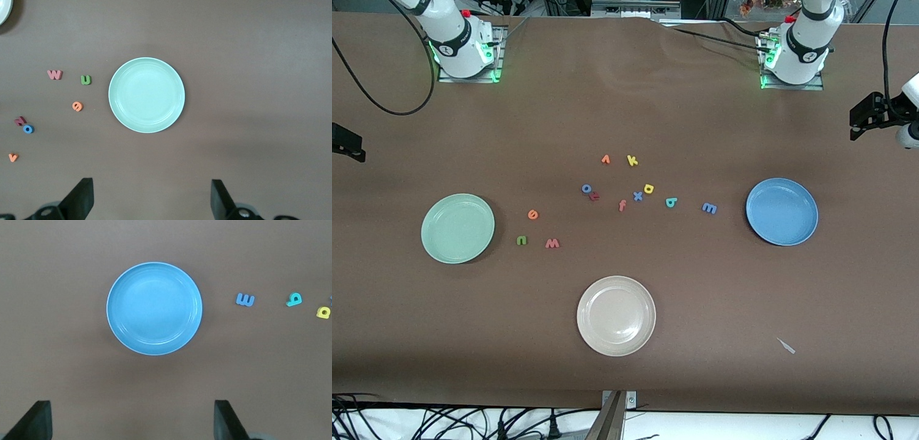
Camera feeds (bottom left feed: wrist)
(1) I need the width of the blue plate seen at (x=155, y=308). I need it in millimetres. Roughly is fine. Answer in a sentence.
Solution: Edge to edge, the blue plate seen at (x=155, y=308) spans 197 millimetres.
